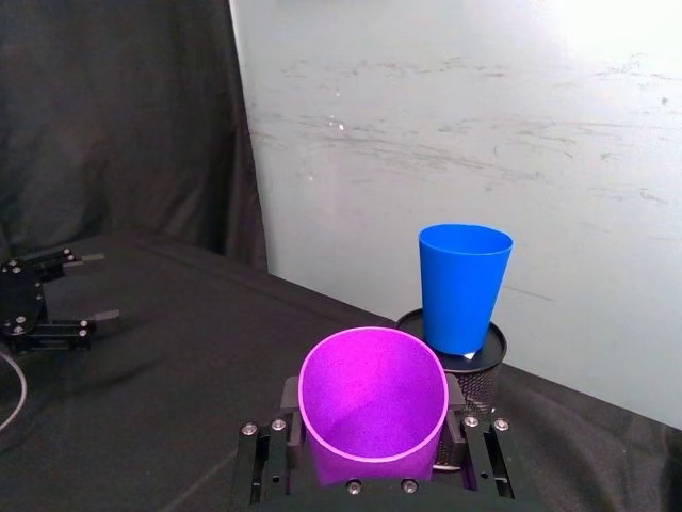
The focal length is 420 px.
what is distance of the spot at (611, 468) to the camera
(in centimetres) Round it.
32 centimetres.
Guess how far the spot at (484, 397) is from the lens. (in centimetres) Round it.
30 centimetres.
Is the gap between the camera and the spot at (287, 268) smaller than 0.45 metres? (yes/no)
No.
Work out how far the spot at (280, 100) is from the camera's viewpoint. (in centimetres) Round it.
89 centimetres.
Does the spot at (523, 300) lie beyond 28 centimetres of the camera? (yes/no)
Yes.
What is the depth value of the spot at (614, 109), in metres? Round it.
0.52 metres.
